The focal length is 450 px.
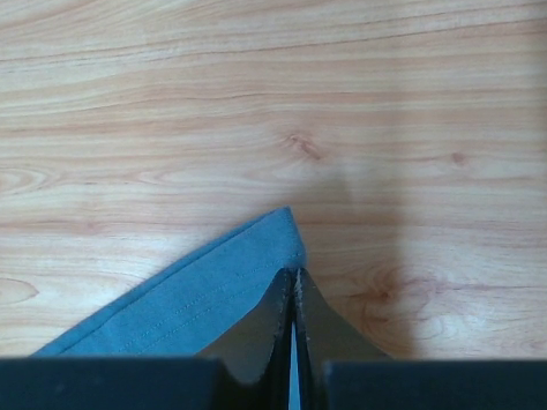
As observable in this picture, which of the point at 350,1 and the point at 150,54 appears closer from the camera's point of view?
the point at 350,1

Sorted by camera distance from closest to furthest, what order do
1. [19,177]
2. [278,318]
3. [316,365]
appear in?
1. [316,365]
2. [278,318]
3. [19,177]

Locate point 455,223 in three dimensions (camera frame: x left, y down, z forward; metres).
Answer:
(-0.068, 0.007, 0.163)

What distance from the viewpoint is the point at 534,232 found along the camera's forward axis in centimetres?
15.6

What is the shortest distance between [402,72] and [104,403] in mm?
157

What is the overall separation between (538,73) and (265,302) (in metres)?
0.123

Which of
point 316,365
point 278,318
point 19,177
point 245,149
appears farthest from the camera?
point 19,177

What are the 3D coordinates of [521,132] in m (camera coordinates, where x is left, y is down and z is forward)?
(-0.088, -0.026, 0.154)

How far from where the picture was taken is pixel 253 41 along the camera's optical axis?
0.175 m

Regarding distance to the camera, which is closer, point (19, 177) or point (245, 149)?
point (245, 149)

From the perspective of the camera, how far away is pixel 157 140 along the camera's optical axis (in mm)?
190

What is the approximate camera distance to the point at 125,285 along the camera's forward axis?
0.202 metres

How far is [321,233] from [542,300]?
0.086 meters

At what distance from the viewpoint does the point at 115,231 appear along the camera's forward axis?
200 millimetres

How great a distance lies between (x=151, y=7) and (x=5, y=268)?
0.139 m

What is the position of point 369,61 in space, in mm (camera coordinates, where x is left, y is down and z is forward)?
(-36, -53, 165)

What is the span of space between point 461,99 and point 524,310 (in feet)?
0.267

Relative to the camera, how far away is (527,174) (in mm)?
155

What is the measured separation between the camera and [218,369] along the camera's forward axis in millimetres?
35

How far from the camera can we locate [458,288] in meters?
0.165

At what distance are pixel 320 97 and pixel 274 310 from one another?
0.095 meters

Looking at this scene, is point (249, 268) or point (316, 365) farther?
point (249, 268)

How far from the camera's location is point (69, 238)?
207 millimetres
